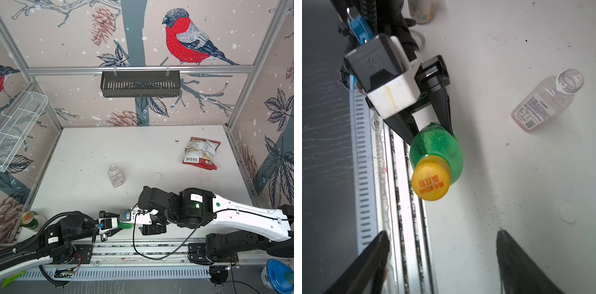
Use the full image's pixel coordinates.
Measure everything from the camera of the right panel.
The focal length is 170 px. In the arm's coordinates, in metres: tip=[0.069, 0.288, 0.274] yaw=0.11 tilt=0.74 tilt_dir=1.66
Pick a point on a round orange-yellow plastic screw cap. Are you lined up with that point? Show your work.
Round orange-yellow plastic screw cap: pixel (431, 180)
Spot straight below the gripper: (441, 206)
Error right in the picture ≈ -0.010 m
Error up in the picture ≈ 0.032 m
Picture right, in the arm's axes = (cos(yaw), sin(yaw)) = (cos(0.11), sin(0.11)) = (0.994, 0.110)
Picture up, in the arm's axes = (-sin(yaw), cos(yaw)) = (-0.110, 0.994)
Move = error right × picture right + error up × picture up = -0.010 × (0.994, 0.110) + 0.032 × (-0.110, 0.994) = (-0.013, 0.031) m
Goal = tip + move = (0.069, 0.288) + (-0.013, 0.031) = (0.056, 0.319) m
Length of the move = √((-0.013)² + 0.031²) = 0.034 m
Lined up (within 0.02 m)? 0.034 ≥ 0.02, so no
